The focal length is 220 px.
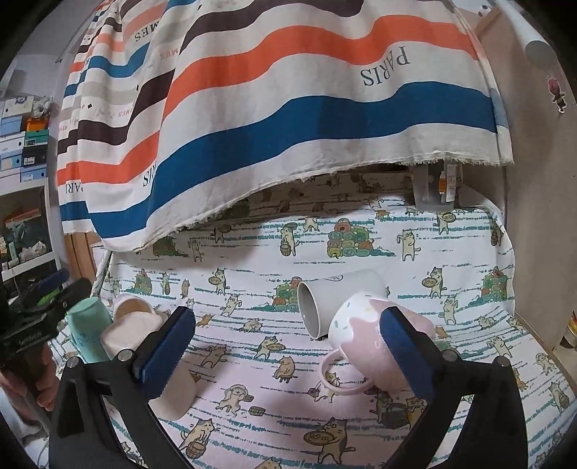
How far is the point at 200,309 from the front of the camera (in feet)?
1.318

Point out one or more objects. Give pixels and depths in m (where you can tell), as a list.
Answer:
- mint cup [88,328]
- wooden panel [541,217]
- grey cup [335,296]: 0.268 m
- cat-print cloth [361,253]: 0.344 m
- pink-and-white mug [364,336]: 0.184 m

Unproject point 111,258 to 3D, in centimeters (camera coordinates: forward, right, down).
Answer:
(46.5, -48.8, 4.2)

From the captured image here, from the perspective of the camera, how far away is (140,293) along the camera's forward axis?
18.63 inches

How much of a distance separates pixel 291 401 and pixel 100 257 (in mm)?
752

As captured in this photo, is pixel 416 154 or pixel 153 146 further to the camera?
pixel 153 146

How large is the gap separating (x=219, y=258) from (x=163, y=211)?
5.79 inches

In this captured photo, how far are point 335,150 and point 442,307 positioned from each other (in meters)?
0.304

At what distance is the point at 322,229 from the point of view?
35.2 centimetres

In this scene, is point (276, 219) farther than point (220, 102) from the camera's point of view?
Yes

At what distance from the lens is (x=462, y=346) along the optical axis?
0.201 meters

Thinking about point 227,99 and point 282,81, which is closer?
point 282,81

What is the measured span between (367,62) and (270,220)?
344 mm

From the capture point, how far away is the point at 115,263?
0.474m

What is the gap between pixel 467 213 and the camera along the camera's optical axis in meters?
0.282

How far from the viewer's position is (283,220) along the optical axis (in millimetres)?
375

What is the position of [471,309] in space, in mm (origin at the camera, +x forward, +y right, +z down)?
(273, 315, 114)

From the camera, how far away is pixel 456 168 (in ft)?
0.872
